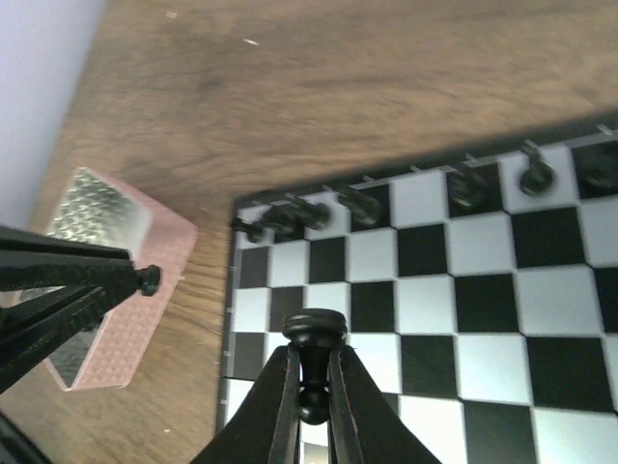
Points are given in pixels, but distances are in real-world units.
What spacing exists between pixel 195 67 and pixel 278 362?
0.43m

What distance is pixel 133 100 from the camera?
485mm

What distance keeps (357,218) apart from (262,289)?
89mm

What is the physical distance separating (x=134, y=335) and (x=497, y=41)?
36.9 cm

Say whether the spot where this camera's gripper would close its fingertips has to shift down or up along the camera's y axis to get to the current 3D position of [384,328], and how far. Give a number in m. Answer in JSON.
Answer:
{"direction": "down", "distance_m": 0.022}

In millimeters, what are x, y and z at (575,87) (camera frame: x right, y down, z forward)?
(154, -83, 214)

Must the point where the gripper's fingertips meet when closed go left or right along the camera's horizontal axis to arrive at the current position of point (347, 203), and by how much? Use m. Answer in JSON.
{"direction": "right", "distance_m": 0.021}

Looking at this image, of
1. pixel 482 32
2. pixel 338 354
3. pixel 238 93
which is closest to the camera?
pixel 338 354

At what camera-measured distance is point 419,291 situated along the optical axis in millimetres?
215

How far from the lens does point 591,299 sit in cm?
17.3

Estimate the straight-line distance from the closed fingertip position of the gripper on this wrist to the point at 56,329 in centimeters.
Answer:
12.3

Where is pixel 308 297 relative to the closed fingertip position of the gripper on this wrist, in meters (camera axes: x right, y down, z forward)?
(-0.001, 0.009, 0.158)

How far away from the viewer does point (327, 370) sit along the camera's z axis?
89 millimetres

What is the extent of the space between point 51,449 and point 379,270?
16.00 inches

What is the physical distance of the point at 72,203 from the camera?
41.8cm

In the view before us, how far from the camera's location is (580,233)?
181 millimetres

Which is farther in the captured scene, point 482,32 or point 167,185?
point 167,185

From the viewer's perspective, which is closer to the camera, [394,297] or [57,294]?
[57,294]

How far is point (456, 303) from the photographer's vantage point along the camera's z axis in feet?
0.67

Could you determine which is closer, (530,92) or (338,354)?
(338,354)

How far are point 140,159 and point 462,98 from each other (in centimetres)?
35.5

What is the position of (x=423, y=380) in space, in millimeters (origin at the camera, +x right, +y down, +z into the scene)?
(63, 80, 202)

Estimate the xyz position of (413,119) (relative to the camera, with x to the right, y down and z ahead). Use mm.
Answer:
(75, -79, 264)

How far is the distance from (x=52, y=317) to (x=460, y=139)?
0.799 feet

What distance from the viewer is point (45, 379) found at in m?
0.43

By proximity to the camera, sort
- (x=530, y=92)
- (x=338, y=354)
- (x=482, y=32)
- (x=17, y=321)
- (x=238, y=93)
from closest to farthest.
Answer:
(x=338, y=354) < (x=17, y=321) < (x=530, y=92) < (x=482, y=32) < (x=238, y=93)

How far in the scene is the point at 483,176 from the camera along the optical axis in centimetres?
21.2
